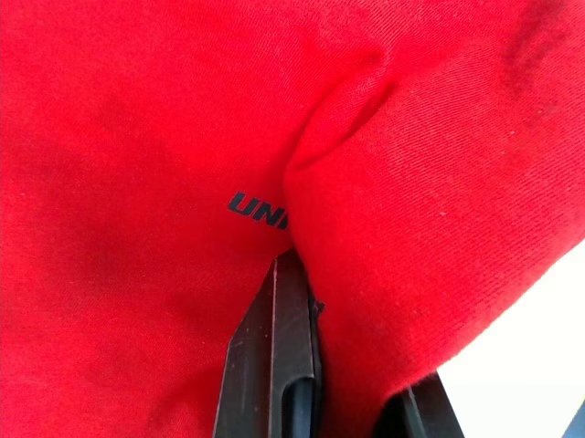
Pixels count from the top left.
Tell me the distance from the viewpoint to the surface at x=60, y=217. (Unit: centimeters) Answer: 9.2 centimeters.
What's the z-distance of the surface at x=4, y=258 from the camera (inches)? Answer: 3.6 inches.
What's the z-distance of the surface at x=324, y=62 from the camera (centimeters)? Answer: 8.0 centimeters.
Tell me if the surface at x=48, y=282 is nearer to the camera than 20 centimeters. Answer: Yes.
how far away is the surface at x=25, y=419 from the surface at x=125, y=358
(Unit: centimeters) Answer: 3.3 centimeters.
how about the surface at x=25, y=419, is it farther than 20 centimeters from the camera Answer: No.
